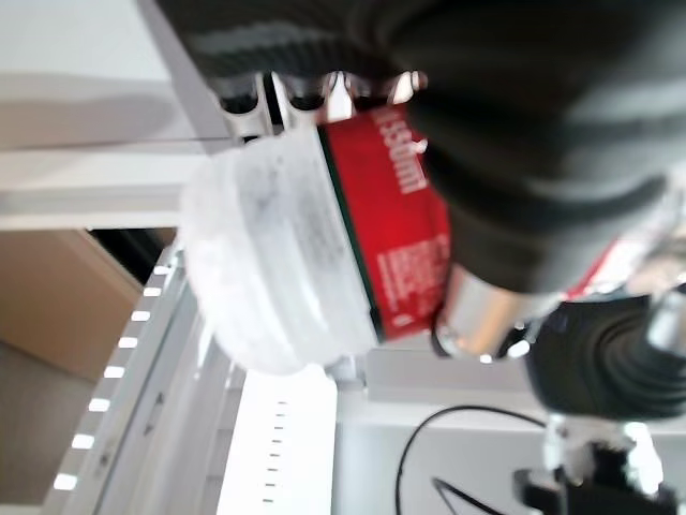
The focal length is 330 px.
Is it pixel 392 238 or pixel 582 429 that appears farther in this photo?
pixel 582 429

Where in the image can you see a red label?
(391,225)

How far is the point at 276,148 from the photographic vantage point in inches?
3.63

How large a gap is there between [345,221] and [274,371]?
0.049 metres

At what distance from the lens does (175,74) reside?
20.4 cm

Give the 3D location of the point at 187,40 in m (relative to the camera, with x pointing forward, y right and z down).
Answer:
(0.074, -0.036, -0.052)

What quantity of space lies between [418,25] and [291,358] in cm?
8.2

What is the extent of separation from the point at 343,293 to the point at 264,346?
1.06 inches

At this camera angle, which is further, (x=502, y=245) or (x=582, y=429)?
(x=582, y=429)

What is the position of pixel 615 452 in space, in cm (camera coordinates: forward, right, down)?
(22.3, 17.7, 11.7)

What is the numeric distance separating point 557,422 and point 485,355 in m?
0.201

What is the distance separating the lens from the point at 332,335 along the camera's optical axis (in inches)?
3.74

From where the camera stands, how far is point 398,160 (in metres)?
0.088

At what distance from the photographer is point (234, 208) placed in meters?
0.087

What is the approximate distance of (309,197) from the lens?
0.087 m

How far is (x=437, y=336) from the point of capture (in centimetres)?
10.2

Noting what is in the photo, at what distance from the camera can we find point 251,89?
0.376ft

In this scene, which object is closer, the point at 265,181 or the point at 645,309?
the point at 265,181
